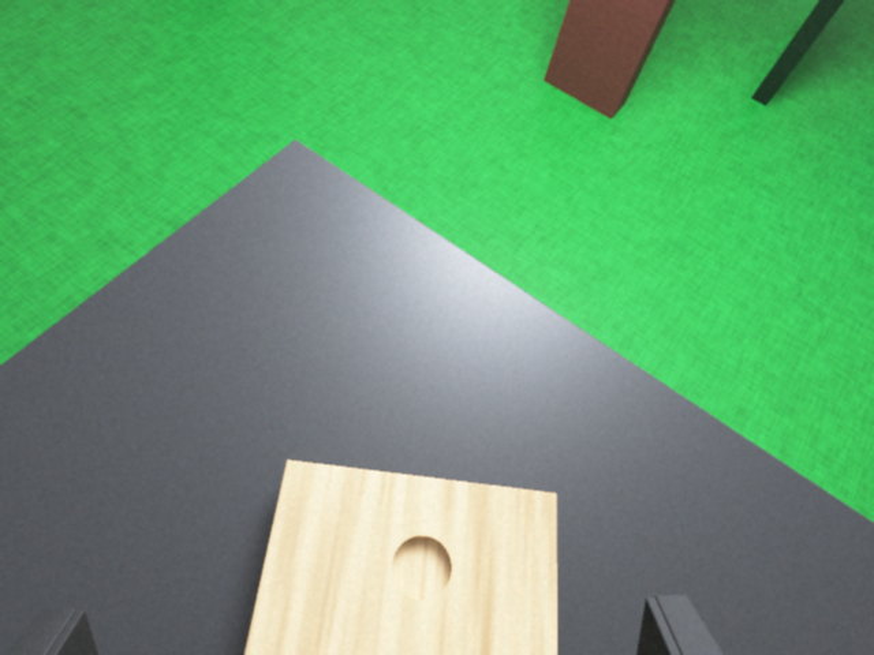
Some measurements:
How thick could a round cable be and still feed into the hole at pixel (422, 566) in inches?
Around 0.9 inches.
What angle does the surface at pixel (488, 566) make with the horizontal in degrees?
Around 0°.
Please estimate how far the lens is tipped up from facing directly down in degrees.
Around 30°.
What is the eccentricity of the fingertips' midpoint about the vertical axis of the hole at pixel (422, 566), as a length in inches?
Around 1.4 inches.
